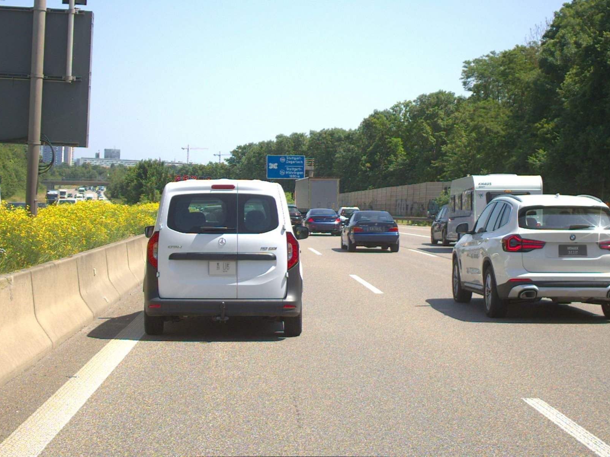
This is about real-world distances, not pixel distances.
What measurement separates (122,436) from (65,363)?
3934mm

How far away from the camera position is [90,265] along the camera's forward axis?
1694 cm

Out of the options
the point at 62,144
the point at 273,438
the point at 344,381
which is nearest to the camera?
the point at 273,438

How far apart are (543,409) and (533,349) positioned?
4.11 metres

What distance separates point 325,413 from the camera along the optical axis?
31.4ft

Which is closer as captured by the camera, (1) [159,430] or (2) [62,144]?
(1) [159,430]

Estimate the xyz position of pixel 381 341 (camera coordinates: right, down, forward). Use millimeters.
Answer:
(848, 1252, 14524)

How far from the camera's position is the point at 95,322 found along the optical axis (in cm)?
1590

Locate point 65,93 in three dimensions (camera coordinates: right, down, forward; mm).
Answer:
(-3516, -1969, 19090)

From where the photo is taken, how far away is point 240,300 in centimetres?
1397

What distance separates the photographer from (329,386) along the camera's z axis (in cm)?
1103

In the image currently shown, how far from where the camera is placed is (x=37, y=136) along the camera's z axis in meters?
19.0

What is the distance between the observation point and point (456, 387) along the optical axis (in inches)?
434

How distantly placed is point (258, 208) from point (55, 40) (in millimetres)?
6266

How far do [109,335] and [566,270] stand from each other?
582cm

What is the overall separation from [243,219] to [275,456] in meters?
6.21

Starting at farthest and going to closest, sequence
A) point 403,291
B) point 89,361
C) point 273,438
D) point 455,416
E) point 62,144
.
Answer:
point 403,291
point 62,144
point 89,361
point 455,416
point 273,438

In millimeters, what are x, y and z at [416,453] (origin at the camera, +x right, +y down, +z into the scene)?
(687, 1378, 8044)

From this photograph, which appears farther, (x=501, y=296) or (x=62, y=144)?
(x=62, y=144)

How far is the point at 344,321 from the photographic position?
17058mm

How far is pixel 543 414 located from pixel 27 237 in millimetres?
6781

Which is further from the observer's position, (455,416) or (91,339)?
(91,339)

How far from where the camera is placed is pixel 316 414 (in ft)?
31.0
